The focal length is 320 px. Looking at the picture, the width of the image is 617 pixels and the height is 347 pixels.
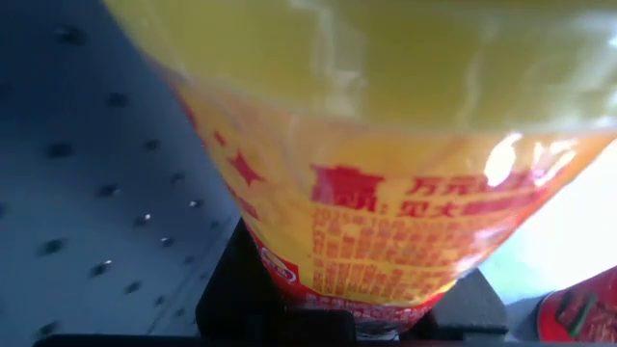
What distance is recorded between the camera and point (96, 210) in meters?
0.116

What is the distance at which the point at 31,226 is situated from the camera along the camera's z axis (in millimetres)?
99

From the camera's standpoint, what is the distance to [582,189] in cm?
27.5

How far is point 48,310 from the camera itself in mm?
113

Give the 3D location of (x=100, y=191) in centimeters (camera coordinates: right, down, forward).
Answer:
(-7.6, 0.5, 11.5)

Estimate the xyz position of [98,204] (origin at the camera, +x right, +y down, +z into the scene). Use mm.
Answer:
(-77, 10, 116)

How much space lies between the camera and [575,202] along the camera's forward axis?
0.879 ft

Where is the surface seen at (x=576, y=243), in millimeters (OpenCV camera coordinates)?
(213, 52, 248)

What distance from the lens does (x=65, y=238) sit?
0.109 metres

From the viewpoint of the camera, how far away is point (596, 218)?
25.9cm

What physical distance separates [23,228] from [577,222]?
0.352m

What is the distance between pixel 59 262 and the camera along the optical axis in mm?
110

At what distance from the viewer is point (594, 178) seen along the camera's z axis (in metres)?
0.281
